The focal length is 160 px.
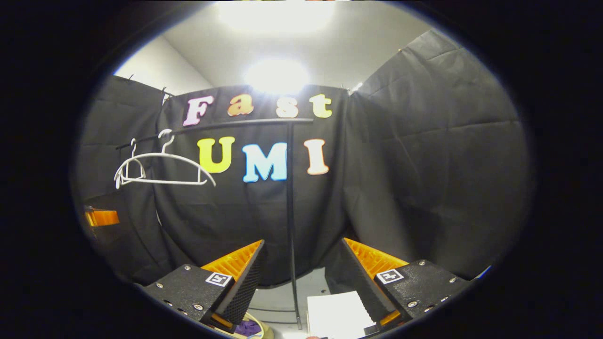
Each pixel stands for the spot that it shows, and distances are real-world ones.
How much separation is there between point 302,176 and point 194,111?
1.179m

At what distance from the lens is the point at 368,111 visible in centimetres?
97.7

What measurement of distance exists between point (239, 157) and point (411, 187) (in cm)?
112.0

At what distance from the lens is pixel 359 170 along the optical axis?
106.1 cm

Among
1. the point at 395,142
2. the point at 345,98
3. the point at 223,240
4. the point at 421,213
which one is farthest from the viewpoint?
the point at 345,98

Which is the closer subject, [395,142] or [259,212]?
[395,142]

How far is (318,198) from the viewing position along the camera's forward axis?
1.155 meters

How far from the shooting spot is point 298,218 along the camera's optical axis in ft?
3.672

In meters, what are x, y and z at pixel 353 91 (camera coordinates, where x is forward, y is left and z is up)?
(1.206, -0.495, 0.908)

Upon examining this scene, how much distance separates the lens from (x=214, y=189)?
987 mm

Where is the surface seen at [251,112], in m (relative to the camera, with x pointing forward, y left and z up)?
(1.085, 0.414, 0.563)

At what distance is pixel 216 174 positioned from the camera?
997mm

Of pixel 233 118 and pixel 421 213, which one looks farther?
pixel 233 118

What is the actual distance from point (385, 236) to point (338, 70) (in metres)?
2.847

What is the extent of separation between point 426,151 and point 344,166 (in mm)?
707

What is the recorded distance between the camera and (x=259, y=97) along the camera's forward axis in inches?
43.43

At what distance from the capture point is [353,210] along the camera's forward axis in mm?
998

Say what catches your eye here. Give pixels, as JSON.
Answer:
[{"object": "pale sheet", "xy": [337, 312]}]
